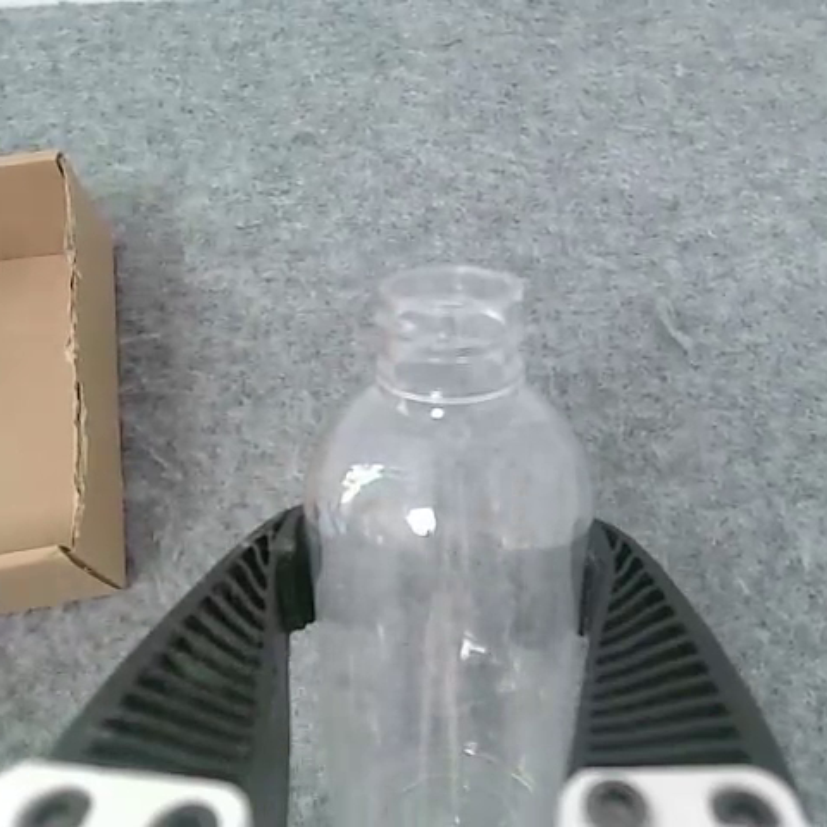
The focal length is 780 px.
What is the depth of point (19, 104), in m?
0.363
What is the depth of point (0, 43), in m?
0.378
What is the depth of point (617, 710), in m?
0.090
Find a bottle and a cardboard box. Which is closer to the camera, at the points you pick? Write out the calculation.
Bottle: at (402, 555), depth ≈ 12.1 cm
Cardboard box: at (7, 521), depth ≈ 28.2 cm
Comparison: 12.1 < 28.2
Closer to the camera: bottle
